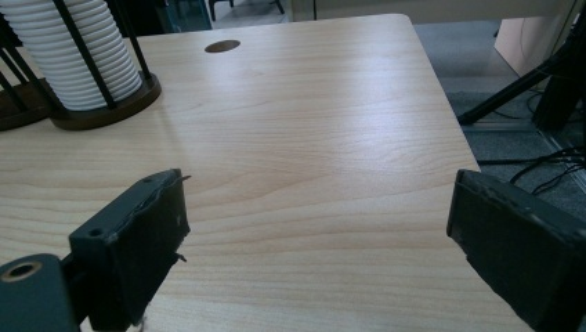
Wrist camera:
1. Would you say the spot at pixel 362,123 or the spot at pixel 271,26 is farther from the camera?
the spot at pixel 271,26
2. Would you say the spot at pixel 413,237 or the spot at pixel 143,143 is farther from the camera?
the spot at pixel 143,143
3. Would you say the spot at pixel 536,170 or the spot at pixel 331,179 is farther from the camera?
the spot at pixel 536,170
4. What's the camera's distance to the spot at pixel 84,116? No need to be exact. Spell it out.
twenty-seven centimetres
